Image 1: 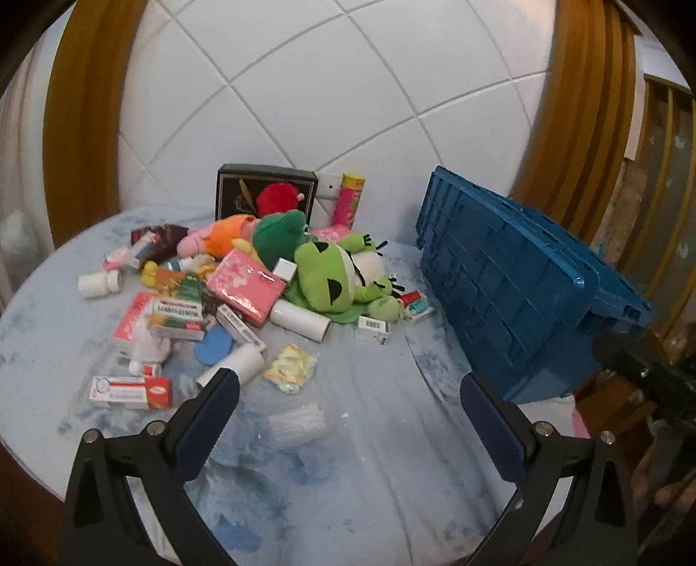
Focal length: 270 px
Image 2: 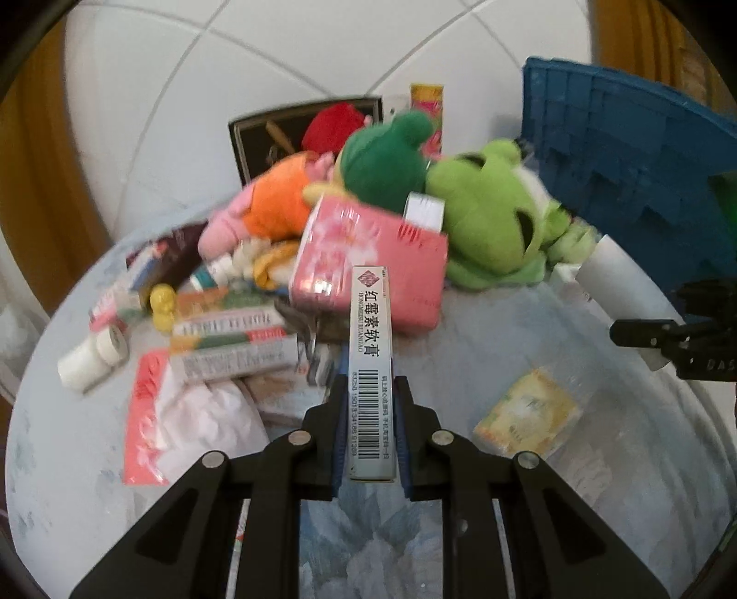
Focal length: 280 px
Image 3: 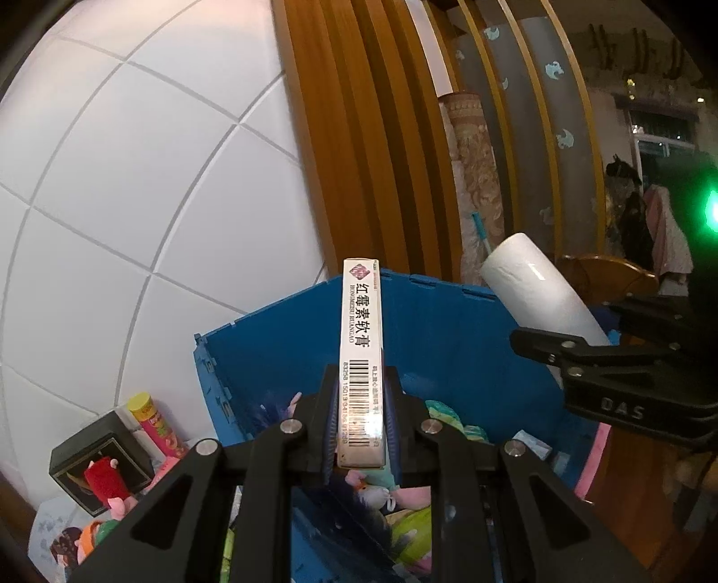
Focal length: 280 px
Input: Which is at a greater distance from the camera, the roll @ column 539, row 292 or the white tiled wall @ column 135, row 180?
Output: the white tiled wall
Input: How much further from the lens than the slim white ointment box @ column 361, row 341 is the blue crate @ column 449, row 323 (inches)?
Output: 13.8 in
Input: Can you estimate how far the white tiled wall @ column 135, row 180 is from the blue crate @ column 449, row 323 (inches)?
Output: 29.0 in
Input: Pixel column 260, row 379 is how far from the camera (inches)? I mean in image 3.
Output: 21.6 in
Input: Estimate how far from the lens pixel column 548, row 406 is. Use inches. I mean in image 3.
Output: 13.1 in
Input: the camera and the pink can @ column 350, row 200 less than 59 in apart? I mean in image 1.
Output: yes
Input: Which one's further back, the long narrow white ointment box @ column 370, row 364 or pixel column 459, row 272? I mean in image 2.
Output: pixel column 459, row 272
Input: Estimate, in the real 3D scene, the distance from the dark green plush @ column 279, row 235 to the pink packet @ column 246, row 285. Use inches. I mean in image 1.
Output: 4.4 in
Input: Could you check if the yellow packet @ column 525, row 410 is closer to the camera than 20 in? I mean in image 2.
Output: yes
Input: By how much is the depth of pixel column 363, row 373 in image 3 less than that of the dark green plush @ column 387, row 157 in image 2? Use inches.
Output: 4.8 in
